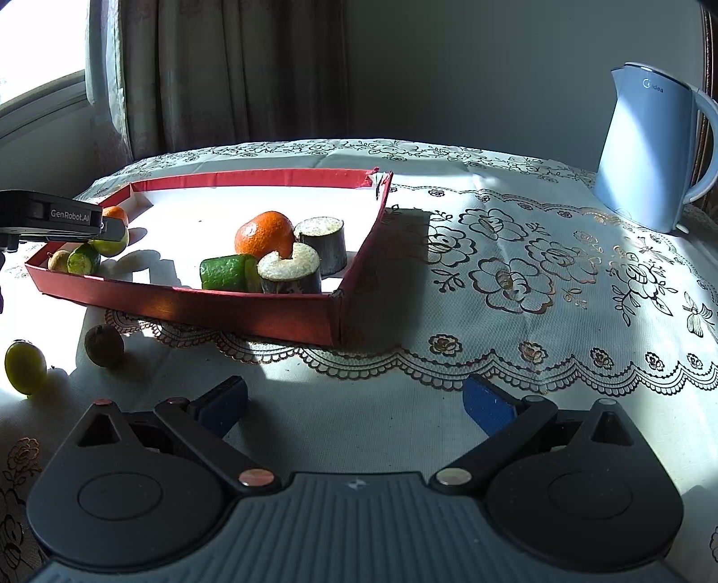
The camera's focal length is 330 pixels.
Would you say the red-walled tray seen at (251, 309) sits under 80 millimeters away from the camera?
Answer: Nope.
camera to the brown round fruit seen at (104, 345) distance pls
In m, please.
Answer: The camera is 0.152 meters from the brown round fruit seen at (104, 345).
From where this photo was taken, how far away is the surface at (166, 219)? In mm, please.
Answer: Maybe 312 millimeters.
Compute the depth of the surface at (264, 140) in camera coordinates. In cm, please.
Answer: About 90.9 centimeters from the camera.
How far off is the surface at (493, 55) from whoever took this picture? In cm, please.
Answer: Depth: 87.0 centimeters.
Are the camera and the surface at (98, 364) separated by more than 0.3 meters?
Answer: Nope.
